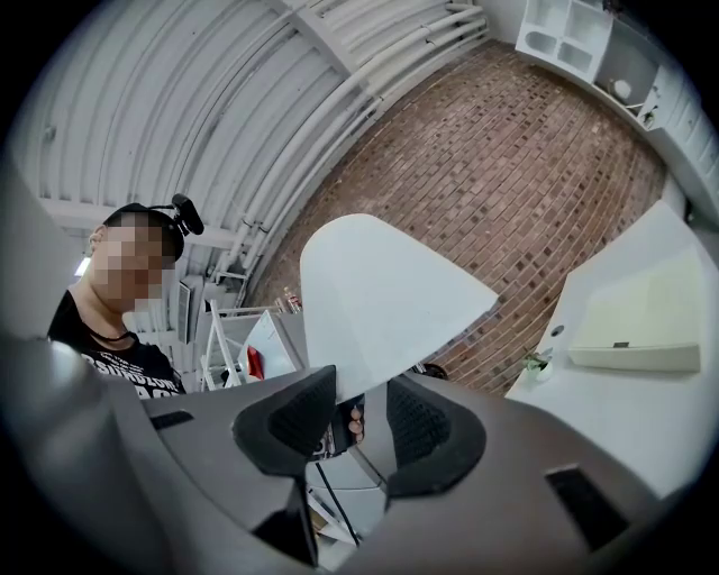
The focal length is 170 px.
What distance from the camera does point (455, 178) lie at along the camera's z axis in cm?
87.4

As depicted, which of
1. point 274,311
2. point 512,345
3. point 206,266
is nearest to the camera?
point 512,345

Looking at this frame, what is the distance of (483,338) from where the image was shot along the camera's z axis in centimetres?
78.5

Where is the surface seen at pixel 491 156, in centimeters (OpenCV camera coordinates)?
(80.5, -80.6, 75.1)

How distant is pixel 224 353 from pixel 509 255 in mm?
1759

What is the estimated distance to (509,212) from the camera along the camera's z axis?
0.725 m

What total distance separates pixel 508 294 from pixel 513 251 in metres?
0.237

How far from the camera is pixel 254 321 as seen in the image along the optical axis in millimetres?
1302

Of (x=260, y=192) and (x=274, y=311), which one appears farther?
(x=274, y=311)

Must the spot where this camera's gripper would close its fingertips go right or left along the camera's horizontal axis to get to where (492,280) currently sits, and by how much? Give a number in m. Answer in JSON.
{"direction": "right", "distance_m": 0.701}

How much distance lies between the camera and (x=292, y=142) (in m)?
0.989

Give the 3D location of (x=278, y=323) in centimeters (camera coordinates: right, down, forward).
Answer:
(-36.6, 16.7, 68.9)

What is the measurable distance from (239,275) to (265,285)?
312 millimetres

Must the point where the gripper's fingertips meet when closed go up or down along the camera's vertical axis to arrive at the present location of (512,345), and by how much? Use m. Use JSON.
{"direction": "down", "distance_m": 0.264}

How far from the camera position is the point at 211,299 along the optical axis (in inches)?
64.61

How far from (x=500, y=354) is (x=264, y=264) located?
227.8 cm

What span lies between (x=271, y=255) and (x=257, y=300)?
1.981ft

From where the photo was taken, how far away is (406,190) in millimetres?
1036

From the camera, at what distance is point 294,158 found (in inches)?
47.79

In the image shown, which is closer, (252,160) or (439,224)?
(439,224)

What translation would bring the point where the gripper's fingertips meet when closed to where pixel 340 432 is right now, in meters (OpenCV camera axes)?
(-0.025, 0.173, 0.106)

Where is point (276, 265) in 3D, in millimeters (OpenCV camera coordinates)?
(-917, -218, 1717)

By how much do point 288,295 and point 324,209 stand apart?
866 mm

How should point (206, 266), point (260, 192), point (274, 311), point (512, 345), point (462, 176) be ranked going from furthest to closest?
point (206, 266)
point (274, 311)
point (260, 192)
point (462, 176)
point (512, 345)

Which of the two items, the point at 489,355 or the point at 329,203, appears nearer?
the point at 489,355

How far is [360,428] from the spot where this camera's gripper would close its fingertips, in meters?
0.200

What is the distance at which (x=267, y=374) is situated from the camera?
0.675m
